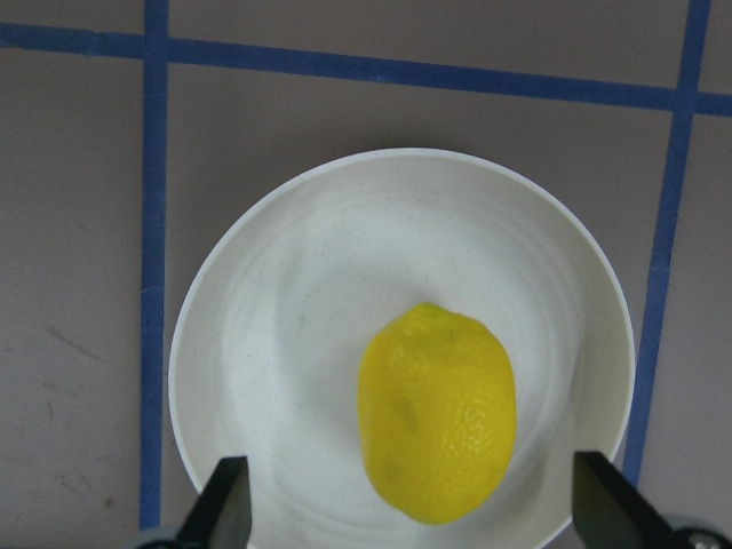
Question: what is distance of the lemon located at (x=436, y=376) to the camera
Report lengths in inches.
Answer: 7.3 inches

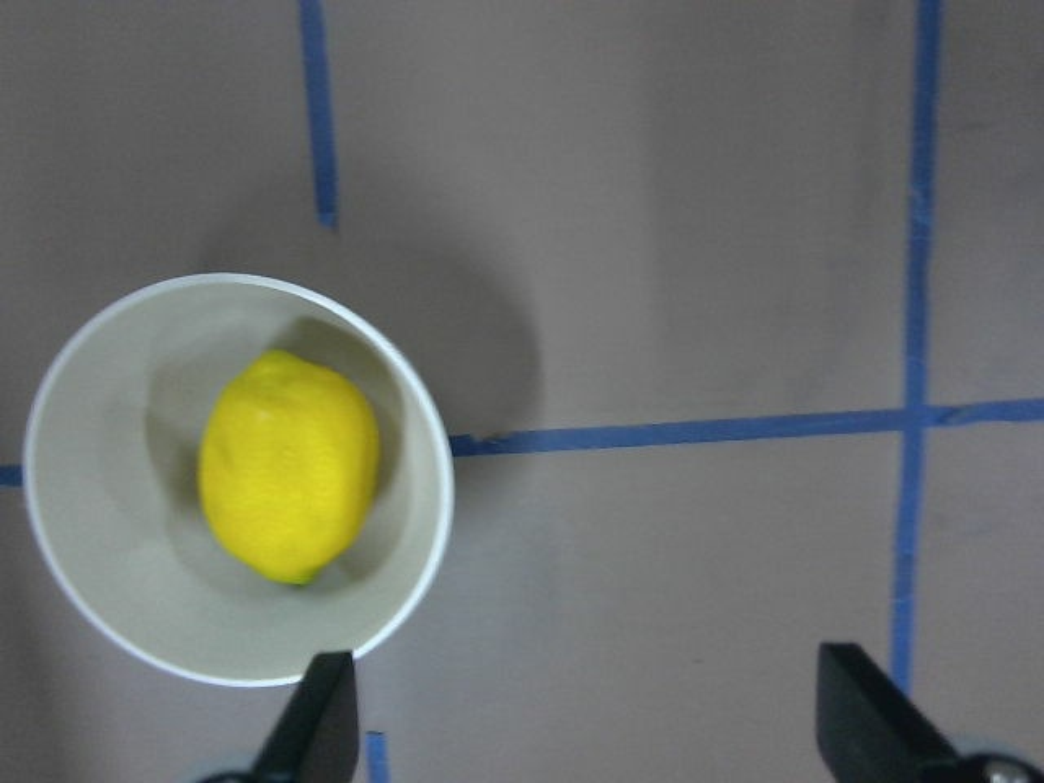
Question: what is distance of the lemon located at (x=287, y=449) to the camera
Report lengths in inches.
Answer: 10.6 inches

